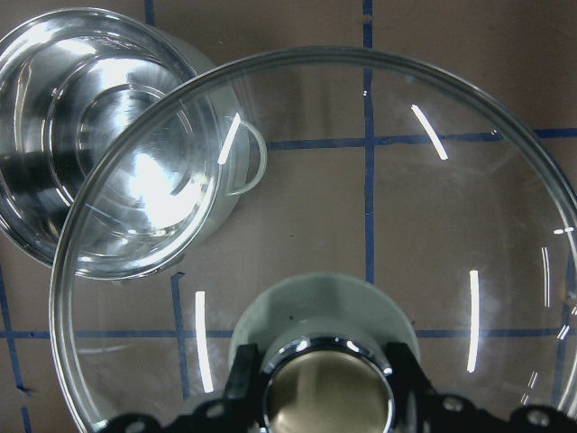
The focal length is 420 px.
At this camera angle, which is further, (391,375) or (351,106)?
(351,106)

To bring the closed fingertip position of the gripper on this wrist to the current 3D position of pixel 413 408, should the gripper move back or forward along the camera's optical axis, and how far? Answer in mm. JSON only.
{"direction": "back", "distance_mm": 37}

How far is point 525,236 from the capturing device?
0.49 m

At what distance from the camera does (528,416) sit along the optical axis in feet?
0.34

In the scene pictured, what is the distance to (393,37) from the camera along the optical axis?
458mm

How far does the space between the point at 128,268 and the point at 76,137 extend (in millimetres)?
172

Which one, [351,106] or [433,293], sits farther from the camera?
[433,293]

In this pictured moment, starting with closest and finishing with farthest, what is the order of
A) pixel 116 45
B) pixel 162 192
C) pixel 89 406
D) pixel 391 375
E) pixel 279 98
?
pixel 391 375 < pixel 89 406 < pixel 116 45 < pixel 162 192 < pixel 279 98

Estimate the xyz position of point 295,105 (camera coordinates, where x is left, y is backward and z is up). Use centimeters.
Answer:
(-0.6, -48.1, 12.7)

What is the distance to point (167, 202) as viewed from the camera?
0.44 metres

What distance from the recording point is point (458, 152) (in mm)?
475

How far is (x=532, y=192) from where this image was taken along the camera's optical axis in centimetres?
47.8

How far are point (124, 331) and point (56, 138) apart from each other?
0.846ft

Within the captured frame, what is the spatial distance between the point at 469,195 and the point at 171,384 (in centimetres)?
44.8

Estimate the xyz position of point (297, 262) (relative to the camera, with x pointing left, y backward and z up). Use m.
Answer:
(-0.009, -0.517, -0.056)

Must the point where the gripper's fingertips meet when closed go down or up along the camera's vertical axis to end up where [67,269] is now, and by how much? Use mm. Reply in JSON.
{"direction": "up", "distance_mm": 32}

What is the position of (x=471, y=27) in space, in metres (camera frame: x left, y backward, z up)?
(-0.194, -0.450, 0.204)

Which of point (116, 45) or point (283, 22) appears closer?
point (116, 45)

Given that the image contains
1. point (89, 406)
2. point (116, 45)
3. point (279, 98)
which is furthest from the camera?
point (279, 98)

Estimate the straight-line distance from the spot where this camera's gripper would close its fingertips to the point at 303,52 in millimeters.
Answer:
145

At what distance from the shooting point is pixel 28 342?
1.872 ft

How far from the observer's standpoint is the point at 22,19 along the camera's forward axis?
48.7 cm

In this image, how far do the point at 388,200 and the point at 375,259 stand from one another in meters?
0.07

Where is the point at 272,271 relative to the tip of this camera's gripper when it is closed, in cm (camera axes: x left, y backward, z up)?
(3.4, -36.2, -1.1)

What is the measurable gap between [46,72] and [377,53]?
35.2cm

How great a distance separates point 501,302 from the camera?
1.655ft

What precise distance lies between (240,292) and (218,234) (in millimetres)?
79
